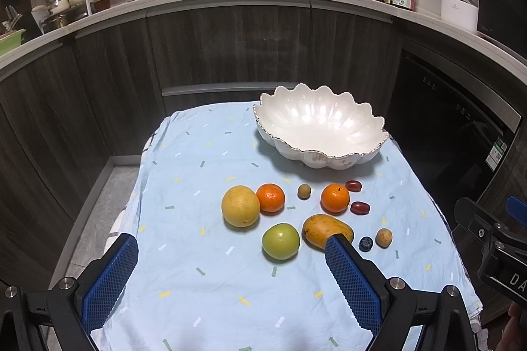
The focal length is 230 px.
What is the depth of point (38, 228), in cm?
57.8
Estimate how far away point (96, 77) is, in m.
0.804
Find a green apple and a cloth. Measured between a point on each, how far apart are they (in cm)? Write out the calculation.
Green apple: at (280, 241), depth ~ 26.3 cm
Cloth: at (197, 290), depth ~ 25.7 cm
Difference in the image plane ~ 11.9 cm
Depth difference = 26.3 - 25.7 = 0.6 cm
Straight-line distance = sqrt(difference in the image plane**2 + depth difference**2) = sqrt(11.9**2 + 0.6**2) = 11.9 cm
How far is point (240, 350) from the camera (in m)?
0.198
